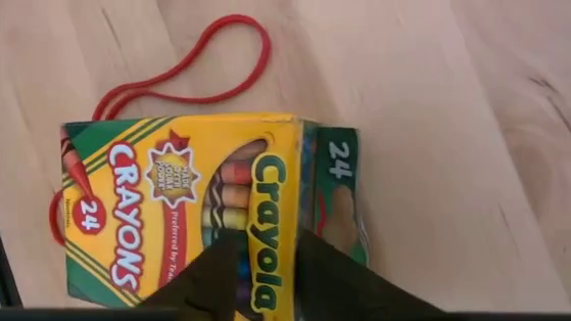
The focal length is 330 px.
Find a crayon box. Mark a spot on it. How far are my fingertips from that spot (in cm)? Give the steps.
Where the fingertips would meet: at (273, 242), depth ~ 10.9 cm
Crayon box: at (195, 175), depth ~ 10.1 cm
Ahead = object depth - fingertip depth = 10.1 - 10.9 = -0.8 cm
Right of the fingertips ~ -2.4 cm
Down from the fingertips ~ -2.2 cm
Straight-line distance = sqrt(ahead**2 + right**2 + down**2) = sqrt((-0.8)**2 + (-2.4)**2 + (-2.2)**2) = 3.4 cm
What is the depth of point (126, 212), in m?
0.113
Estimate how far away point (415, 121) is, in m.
0.103
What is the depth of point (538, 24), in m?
0.089
